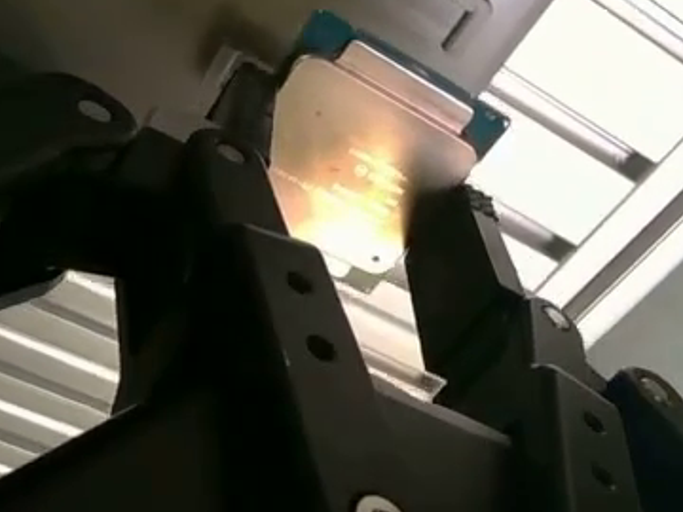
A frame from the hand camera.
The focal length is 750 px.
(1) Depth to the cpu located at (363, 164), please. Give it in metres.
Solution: About 0.14 metres.
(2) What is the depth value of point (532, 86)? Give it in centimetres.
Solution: Around 23 centimetres.
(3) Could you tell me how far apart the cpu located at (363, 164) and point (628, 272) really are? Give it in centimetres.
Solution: Around 17 centimetres, point to point.
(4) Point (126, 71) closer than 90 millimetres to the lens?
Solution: No
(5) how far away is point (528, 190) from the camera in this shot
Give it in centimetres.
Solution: About 26 centimetres.
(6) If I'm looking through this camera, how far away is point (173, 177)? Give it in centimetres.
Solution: It's roughly 11 centimetres from the lens.
